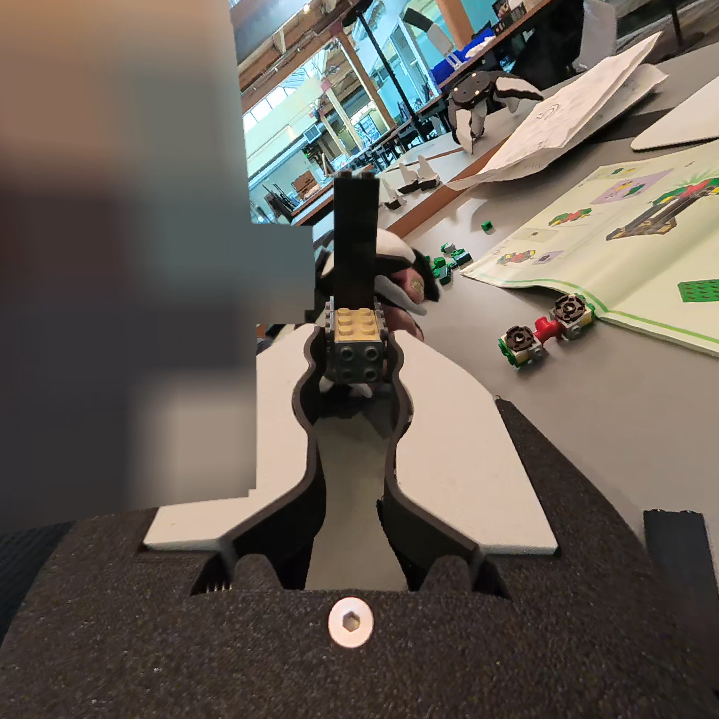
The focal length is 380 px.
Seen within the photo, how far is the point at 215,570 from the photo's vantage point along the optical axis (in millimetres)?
61

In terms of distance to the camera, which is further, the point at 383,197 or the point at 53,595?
the point at 383,197

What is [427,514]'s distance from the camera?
0.067 metres

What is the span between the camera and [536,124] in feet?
1.571

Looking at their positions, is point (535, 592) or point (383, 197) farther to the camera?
point (383, 197)

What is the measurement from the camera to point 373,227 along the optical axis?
5.36 inches

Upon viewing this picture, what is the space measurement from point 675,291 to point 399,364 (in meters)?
0.192

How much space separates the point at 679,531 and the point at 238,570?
14.1cm

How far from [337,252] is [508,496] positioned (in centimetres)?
10.2

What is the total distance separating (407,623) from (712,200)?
0.298m

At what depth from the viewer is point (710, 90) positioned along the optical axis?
361mm

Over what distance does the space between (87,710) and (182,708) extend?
10mm

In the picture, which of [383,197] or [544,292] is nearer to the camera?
[544,292]

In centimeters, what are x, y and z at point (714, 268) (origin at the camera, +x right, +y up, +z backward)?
(18.7, 4.8, -20.2)

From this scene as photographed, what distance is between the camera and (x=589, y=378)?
0.201 meters

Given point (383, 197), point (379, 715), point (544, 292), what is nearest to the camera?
point (379, 715)

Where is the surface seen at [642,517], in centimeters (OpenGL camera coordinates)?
(10.3, -5.8, -13.9)

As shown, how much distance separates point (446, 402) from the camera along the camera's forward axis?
0.093 m

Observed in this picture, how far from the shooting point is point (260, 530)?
65mm

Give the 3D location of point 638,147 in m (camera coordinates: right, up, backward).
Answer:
(0.265, 0.202, -0.364)

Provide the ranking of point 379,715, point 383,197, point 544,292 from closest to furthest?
point 379,715, point 544,292, point 383,197

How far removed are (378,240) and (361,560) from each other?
0.163m

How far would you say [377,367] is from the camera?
12.9 cm
